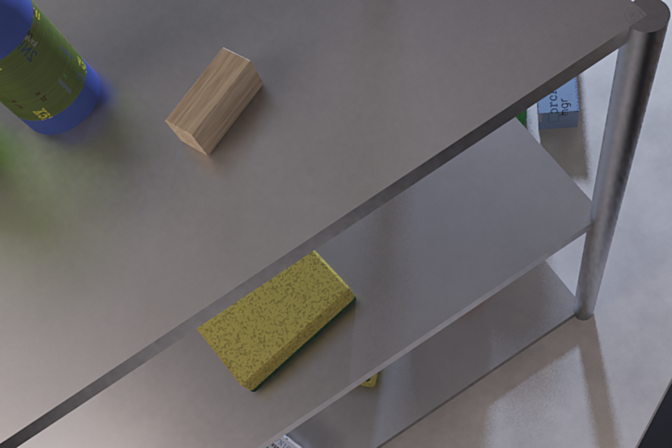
1. More than 80 cm between the camera and the sponge at (x=277, y=320)? Return a boolean.
False
2. How far is the block at (x=215, y=101) from me, looking through this camera? Round it.
It's roughly 38 cm from the lens.
3. How distant is the block at (x=215, y=101) from the sponge at (x=277, y=320)? Round it.
The distance is about 24 cm.
4. From this vantage point, how far off is point (x=131, y=268)? Round it.
The camera is 38 cm from point (x=131, y=268).
